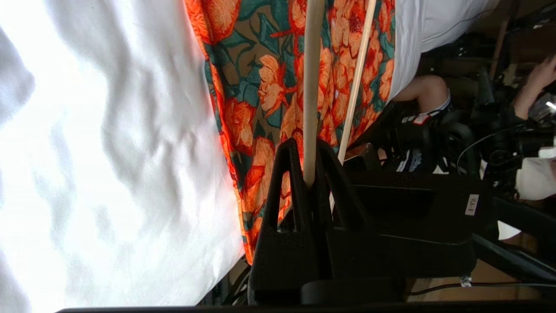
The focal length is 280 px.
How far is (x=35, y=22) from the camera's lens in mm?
167

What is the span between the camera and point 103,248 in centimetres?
22.5

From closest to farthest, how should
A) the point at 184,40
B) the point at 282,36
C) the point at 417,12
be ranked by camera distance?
the point at 184,40 → the point at 282,36 → the point at 417,12

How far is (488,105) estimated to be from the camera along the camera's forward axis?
55.5 centimetres

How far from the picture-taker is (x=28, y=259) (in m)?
0.187

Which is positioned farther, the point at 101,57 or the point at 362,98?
the point at 362,98

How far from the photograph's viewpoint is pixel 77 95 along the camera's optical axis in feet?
0.625

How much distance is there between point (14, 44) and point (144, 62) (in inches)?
2.99

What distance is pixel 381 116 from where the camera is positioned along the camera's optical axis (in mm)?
690

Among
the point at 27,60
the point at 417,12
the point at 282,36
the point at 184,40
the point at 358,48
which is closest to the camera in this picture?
the point at 27,60

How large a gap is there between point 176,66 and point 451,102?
163.2 centimetres

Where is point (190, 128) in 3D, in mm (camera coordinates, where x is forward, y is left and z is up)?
(269, 82, 30)

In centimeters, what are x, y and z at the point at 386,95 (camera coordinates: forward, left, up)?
(64.9, -25.4, 14.8)

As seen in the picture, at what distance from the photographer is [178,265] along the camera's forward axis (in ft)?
0.957

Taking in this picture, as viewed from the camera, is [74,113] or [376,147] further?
[376,147]

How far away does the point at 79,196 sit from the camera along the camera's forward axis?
0.204 metres

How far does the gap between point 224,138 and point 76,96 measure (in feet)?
0.442

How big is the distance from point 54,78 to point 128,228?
12.7 cm

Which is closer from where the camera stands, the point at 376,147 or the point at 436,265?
the point at 436,265

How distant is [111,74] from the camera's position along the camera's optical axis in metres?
0.204

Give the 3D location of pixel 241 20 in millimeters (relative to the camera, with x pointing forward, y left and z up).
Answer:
(288, 36, 143)

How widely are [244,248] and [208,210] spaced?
0.101 meters

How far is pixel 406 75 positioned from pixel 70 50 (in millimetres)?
781
